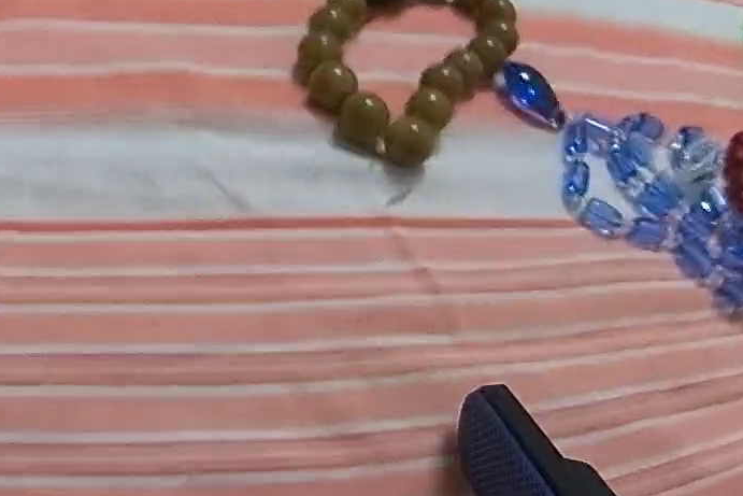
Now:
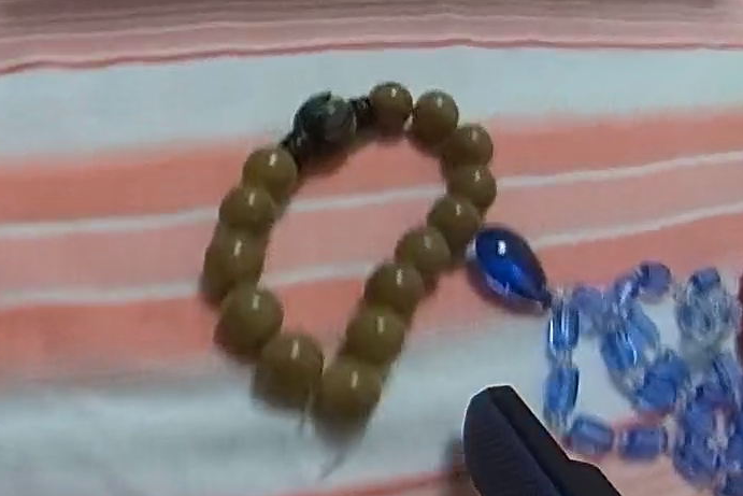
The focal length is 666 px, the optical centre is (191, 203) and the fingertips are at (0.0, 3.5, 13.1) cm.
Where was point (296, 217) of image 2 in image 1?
[365, 42]
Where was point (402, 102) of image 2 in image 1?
out of view
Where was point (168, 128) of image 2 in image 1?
out of view
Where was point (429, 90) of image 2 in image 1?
out of view
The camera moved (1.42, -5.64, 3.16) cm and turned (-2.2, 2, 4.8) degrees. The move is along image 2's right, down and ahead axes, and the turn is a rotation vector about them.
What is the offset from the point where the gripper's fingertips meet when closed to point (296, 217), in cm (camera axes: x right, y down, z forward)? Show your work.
Same point in image 1: (365, 42)
Lens distortion: small
With the camera's turn undone = (365, 42) rotated by (2.2, -2, -4.8) degrees = (327, 3)
Shift in y = 3 - 217 = -214 px
Pixels from centre = 3 - 203 = -200 px
Depth = (focal length * move down - pixels from centre * move ahead) / shift = (666 * (-5.64) - (-200) * 3.16) / (-214) = (-3756.24 - (-632)) / (-214) = -3124.24 / (-214) = 14.6 cm
Right of the camera = (x - centre x) * depth / focal length = (296 - 191) * 14.6 / 666 = 2.3 cm
Down from the camera = (y - centre y) * depth / focal length = (217 - 203) * 14.6 / 666 = 0.3 cm
From the fingertips = (right, down, depth) - fingertips = (2.3, 0.3, 14.6) - (0.0, 3.5, 13.1) = (2.3, -3.2, 1.5) cm
Would closing now pinch that exact spot? no
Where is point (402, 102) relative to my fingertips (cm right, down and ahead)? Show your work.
Same point in image 1: out of view, so can't triangulate
Depth ~ 14.6 cm
Right of the camera ~ 4.8 cm
Down from the camera ~ -2.3 cm
From the fingertips = (right, down, depth) - fingertips = (4.8, -2.3, 14.6) - (0.0, 3.5, 13.1) = (4.8, -5.8, 1.5) cm
Would closing now pinch that exact spot? no
